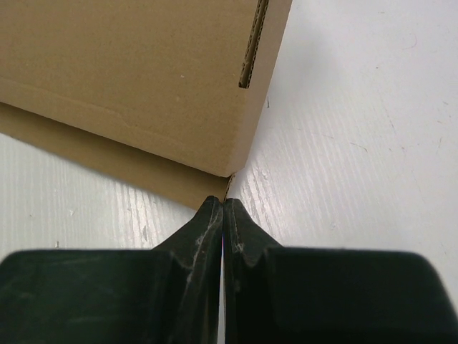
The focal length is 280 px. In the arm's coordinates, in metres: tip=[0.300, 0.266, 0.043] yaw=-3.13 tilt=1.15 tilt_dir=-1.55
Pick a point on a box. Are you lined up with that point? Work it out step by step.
Box: at (145, 91)
Going straight down, the gripper lands at: (223, 213)
Error right in the picture ≈ -0.041 m
Error up in the picture ≈ 0.056 m
Picture right, in the arm's axes = (cos(yaw), sin(yaw)) = (cos(-3.13), sin(-3.13)) = (-1.000, -0.012)
Picture up, in the arm's axes = (-sin(yaw), cos(yaw)) = (0.012, -1.000)
Move = error right × picture right + error up × picture up = -0.041 × (-1.000, -0.012) + 0.056 × (0.012, -1.000) = (0.042, -0.056) m
Target = tip + move = (0.300, 0.266) + (0.042, -0.056) = (0.342, 0.210) m
Length of the move = √(0.042² + (-0.056)²) = 0.070 m
Lined up (within 0.02 m)? 0.070 ≥ 0.02, so no
